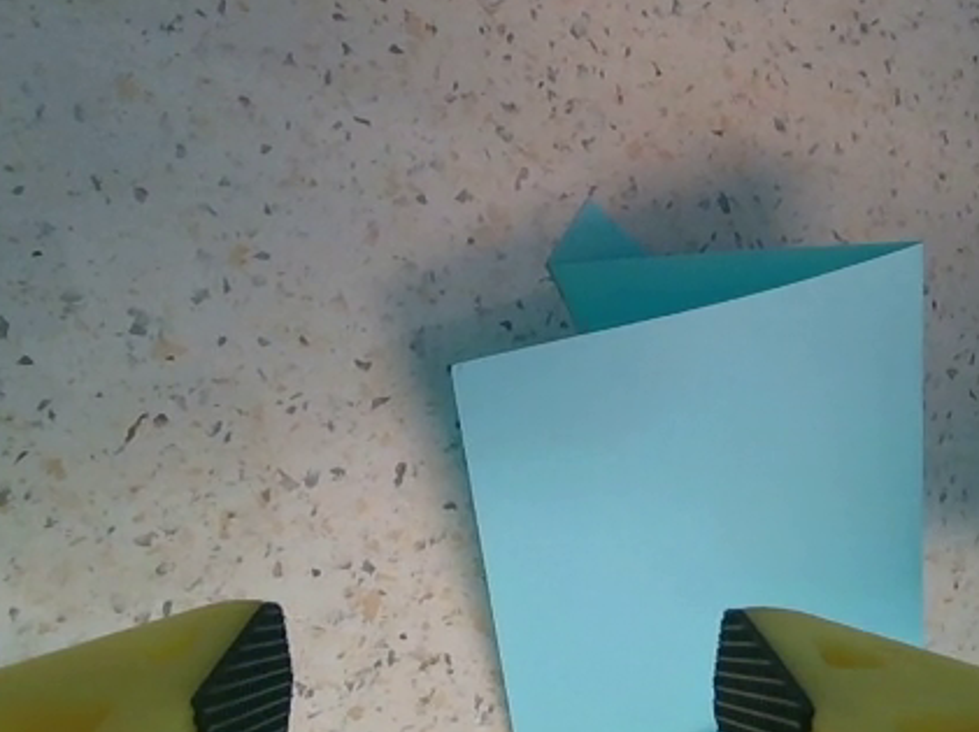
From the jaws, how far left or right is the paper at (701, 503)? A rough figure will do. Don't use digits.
Right by thirty-eight millimetres.
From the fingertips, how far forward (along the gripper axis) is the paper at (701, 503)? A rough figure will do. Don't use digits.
Seventy-three millimetres.
